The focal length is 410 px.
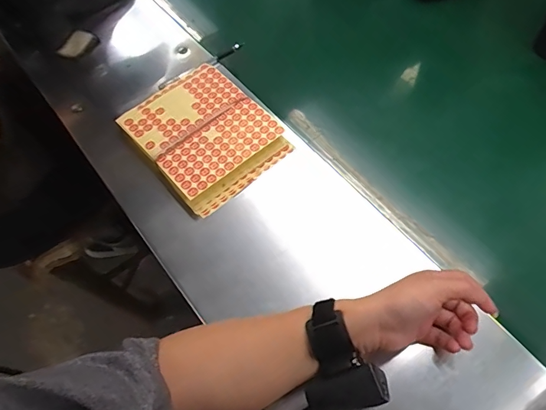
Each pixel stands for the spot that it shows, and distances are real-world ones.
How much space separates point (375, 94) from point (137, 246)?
74.5cm

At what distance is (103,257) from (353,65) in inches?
31.80

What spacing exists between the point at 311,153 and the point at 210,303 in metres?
0.243

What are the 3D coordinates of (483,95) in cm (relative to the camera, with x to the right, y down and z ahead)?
(39.8, -20.7, 75.1)

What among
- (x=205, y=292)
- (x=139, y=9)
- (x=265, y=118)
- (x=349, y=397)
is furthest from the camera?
(x=139, y=9)

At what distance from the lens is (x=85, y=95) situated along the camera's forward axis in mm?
813

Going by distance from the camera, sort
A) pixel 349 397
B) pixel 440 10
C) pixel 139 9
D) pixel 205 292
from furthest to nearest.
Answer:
pixel 139 9, pixel 440 10, pixel 205 292, pixel 349 397

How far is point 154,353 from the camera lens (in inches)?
15.08

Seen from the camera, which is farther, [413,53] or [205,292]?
[413,53]

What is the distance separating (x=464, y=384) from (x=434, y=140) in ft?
1.578

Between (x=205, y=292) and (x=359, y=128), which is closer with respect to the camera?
(x=205, y=292)

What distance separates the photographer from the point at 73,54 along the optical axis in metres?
0.685

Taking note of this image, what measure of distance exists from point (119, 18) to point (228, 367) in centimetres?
69.8

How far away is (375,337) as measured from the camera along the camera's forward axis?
364 mm

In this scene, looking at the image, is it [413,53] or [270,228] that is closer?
[270,228]

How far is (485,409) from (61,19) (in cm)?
103.1

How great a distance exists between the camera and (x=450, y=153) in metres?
0.815

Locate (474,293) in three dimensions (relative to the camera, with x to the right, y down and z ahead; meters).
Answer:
(0.189, 0.083, 0.373)

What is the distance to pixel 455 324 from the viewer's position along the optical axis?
0.411 meters

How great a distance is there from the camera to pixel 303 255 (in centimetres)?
49.9

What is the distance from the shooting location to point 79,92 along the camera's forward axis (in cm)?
79.6

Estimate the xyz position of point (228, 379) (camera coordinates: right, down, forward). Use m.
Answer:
(-0.040, 0.160, 0.379)

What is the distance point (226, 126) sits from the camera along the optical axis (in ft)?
1.830
